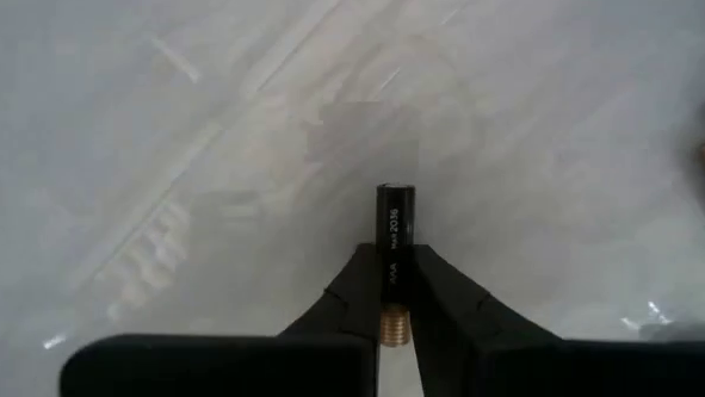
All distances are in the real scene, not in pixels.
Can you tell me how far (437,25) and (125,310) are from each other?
108 millimetres

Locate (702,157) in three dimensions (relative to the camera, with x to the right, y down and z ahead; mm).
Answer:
(81, -9, 90)

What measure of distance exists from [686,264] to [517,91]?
5.9 cm

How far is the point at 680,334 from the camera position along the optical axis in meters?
0.097

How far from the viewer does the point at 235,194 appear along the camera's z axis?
97 mm

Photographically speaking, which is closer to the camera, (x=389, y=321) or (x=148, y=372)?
(x=148, y=372)

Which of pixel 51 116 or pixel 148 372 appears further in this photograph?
pixel 51 116

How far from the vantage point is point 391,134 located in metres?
0.093

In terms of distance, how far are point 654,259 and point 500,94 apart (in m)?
0.055

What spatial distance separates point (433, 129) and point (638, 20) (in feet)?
0.166

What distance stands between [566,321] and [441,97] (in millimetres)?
64

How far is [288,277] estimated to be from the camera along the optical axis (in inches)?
3.91

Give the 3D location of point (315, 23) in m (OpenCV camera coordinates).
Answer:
(-0.009, -0.041, 0.090)

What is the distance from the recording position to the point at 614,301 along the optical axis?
9.6cm

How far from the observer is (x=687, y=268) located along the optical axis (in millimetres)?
94

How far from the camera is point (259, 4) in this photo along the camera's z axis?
0.089 metres

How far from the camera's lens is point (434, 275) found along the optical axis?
0.083 metres

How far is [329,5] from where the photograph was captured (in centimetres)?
8.9

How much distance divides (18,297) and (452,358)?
0.382 feet

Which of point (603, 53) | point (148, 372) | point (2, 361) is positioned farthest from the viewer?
point (2, 361)

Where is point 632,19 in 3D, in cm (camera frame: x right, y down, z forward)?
(6.3, -4.0, 8.6)

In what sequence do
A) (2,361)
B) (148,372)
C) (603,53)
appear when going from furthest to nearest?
(2,361) → (603,53) → (148,372)
